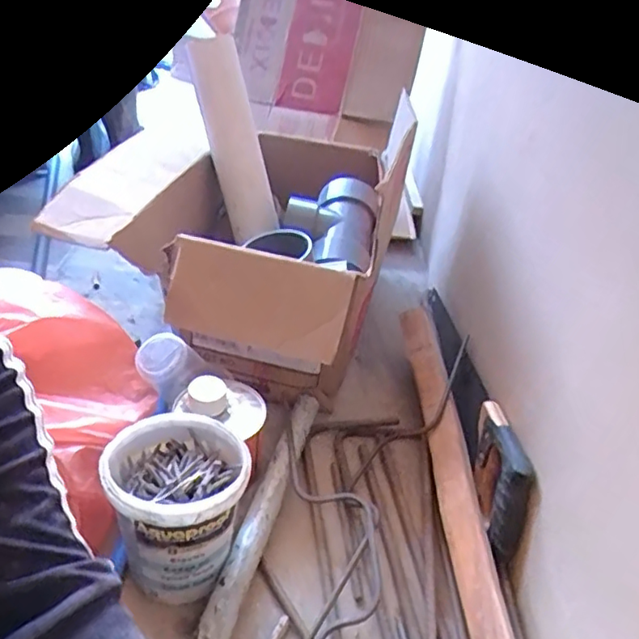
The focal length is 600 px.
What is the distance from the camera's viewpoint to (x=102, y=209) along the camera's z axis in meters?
0.770

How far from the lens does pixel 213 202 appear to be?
94.8 centimetres

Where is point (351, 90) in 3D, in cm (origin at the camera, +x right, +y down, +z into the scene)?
(6.1, -44.1, 115.9)

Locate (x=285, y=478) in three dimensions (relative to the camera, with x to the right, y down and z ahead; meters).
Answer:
(-0.038, 0.178, 0.673)

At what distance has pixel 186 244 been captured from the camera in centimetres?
71.2

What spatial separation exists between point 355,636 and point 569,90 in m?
0.519

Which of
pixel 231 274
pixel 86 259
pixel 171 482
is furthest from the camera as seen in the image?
pixel 86 259

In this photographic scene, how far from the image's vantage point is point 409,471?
0.726m

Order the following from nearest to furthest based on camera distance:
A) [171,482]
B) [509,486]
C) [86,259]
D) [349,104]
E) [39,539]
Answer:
[39,539] < [171,482] < [509,486] < [86,259] < [349,104]

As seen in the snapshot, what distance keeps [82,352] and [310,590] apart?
0.361 m

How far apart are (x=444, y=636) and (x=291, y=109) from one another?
3.311ft

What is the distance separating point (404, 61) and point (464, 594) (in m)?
0.888

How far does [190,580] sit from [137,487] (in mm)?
104

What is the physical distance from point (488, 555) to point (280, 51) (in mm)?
1040

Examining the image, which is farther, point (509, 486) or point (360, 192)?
point (360, 192)

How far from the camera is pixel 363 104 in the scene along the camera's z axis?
114.2 centimetres

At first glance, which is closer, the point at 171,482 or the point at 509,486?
the point at 171,482

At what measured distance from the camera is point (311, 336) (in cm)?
68.6

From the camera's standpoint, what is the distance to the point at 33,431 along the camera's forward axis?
38.1cm

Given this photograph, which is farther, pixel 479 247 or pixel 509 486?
pixel 479 247

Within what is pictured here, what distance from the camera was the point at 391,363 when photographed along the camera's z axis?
0.875 metres

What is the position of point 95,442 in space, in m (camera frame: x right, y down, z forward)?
(-0.213, 0.117, 0.575)

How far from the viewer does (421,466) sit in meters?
0.719
